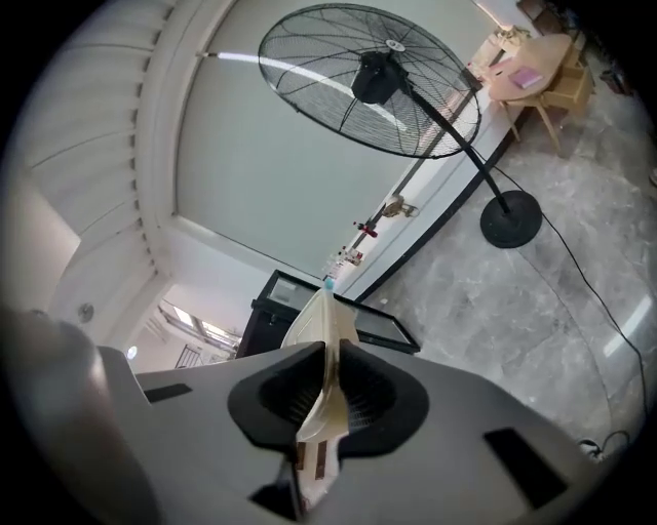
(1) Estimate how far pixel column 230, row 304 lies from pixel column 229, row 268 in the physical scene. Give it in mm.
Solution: 956 mm
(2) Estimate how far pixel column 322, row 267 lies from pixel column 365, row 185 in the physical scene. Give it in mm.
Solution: 1108 mm
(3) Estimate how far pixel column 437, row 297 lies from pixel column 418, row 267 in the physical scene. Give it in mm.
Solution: 394 mm
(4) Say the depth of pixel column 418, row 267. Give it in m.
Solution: 1.347 m
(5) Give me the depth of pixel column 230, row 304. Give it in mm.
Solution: 2376 mm
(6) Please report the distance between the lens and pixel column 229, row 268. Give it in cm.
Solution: 180.4 cm
